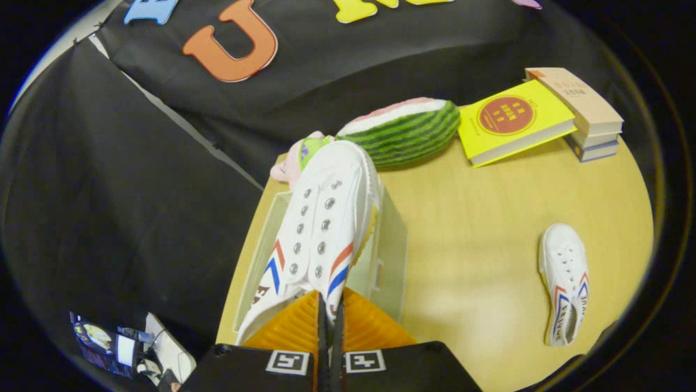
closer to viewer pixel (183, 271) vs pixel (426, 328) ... pixel (426, 328)
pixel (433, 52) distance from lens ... 46.6 cm
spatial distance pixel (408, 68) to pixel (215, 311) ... 130.5 cm
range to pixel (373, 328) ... 9.2 cm
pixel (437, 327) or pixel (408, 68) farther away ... pixel (408, 68)
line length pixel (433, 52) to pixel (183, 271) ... 124.9 cm
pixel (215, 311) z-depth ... 76.1 cm
